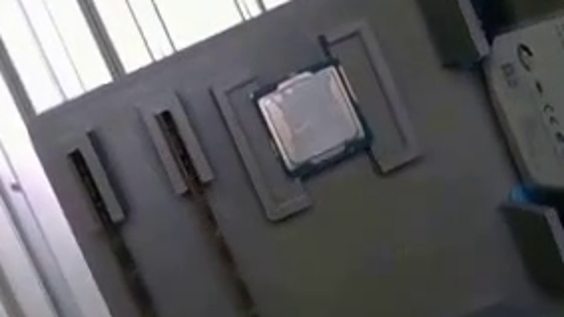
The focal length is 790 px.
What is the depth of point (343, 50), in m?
0.301
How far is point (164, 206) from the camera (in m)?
0.312
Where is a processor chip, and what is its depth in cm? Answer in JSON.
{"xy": [315, 124], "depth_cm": 30.0}
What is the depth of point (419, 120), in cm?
31.1
